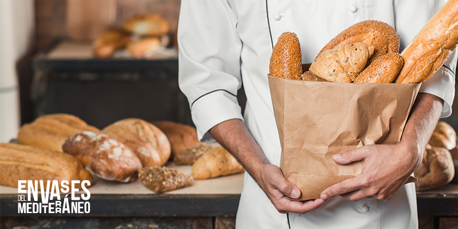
- required jaw opening for the sesame seed bread roll located at (287, 58): 0.057 m
